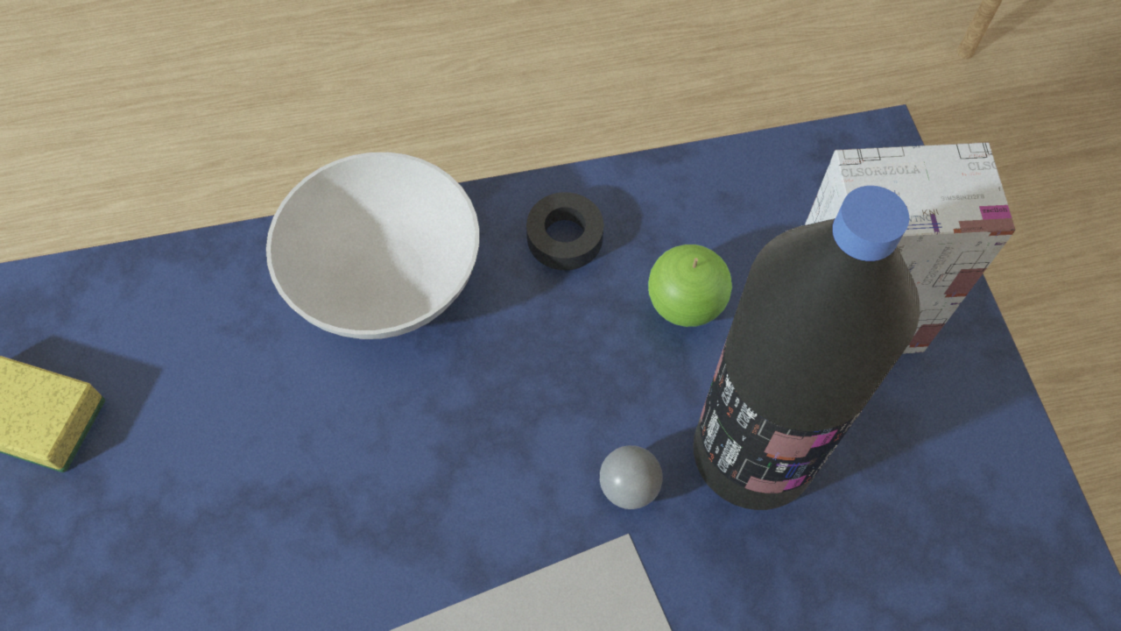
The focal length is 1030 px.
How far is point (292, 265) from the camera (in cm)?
77.0
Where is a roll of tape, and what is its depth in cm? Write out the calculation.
Position in the image: (568, 211)
Edges: (564, 192), (564, 270)
Size in pixels = 270 − 192 = 78 px
Physical size ≈ 6.4 cm
Depth = focal length × physical size / size in pixels = 1030 × 6.4 / 78 = 84.5 cm
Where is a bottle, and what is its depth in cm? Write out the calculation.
Position in the image: (807, 350)
Edges: (741, 297), (874, 392)
Size in pixels = √((874 − 741)² + (392 − 297)²) = 163 px
Physical size ≈ 8.5 cm
Depth = focal length × physical size / size in pixels = 1030 × 8.5 / 163 = 53.7 cm
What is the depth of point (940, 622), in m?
0.681
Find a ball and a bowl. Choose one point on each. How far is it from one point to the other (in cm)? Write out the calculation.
Ball: at (631, 477), depth ≈ 68.2 cm
Bowl: at (373, 244), depth ≈ 80.5 cm
Gap across the image ≈ 25.1 cm
Depth gap = 80.5 − 68.2 = 12.3 cm
Total distance = √(gap across the image² + depth gap²) = √(25.1² + 12.3²) = 28.0 cm
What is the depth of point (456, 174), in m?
1.647
